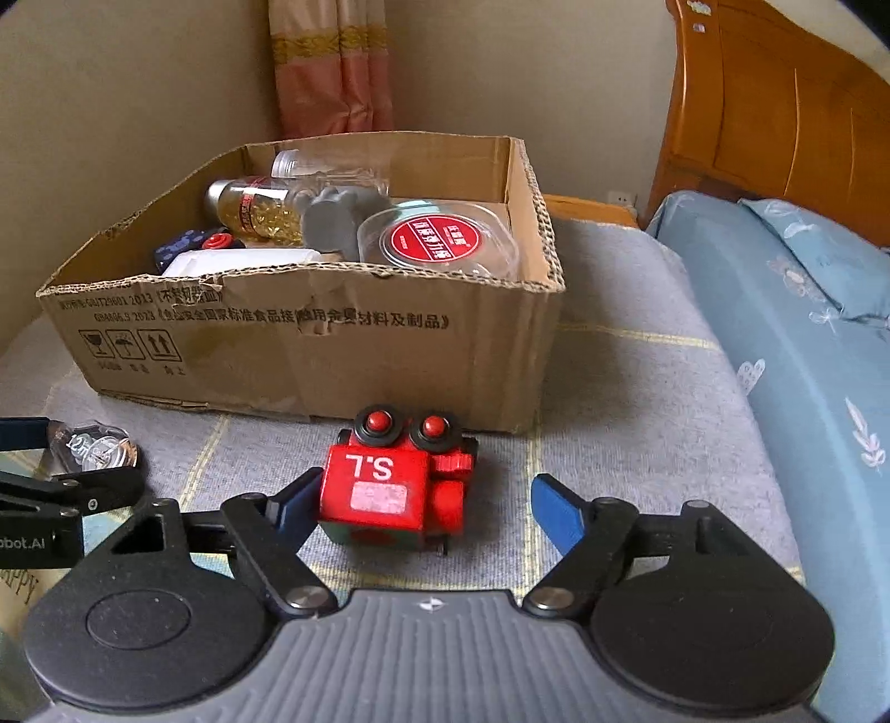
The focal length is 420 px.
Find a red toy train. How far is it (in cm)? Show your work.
Location: (396, 475)
Opposite edges: (325, 469), (465, 488)
Span in pixels = sqrt((465 - 325)^2 + (488 - 469)^2) = 141 px
True span ≈ 4.4 cm
Depth = focal length * true span / span in pixels = 420 * 4.4 / 141 = 13.1 cm
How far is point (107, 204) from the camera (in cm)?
36.5
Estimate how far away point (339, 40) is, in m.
0.556
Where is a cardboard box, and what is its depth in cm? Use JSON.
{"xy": [326, 340], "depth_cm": 14.3}
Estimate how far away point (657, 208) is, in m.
0.874
